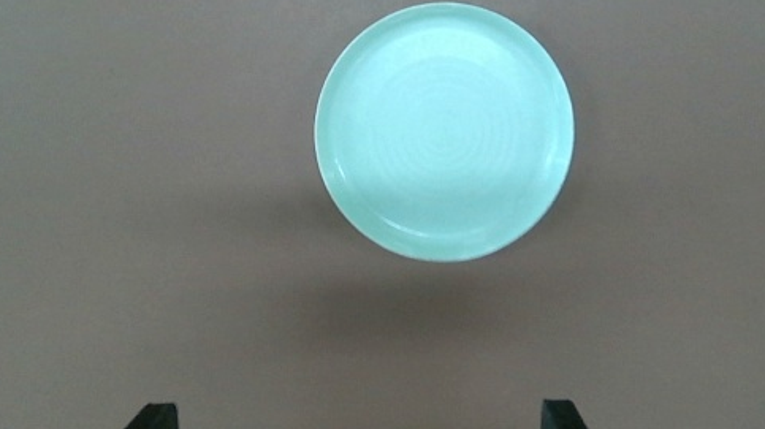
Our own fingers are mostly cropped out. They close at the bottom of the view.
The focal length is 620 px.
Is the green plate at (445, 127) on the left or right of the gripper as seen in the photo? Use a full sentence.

To grasp the green plate at (445, 127), the jaws have to slide right.

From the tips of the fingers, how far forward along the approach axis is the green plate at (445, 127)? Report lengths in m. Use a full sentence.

Counting only the direction the gripper points, the green plate at (445, 127) is ahead of the jaw tips by 0.293 m.

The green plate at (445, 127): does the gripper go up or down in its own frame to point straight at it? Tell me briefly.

Shift up.

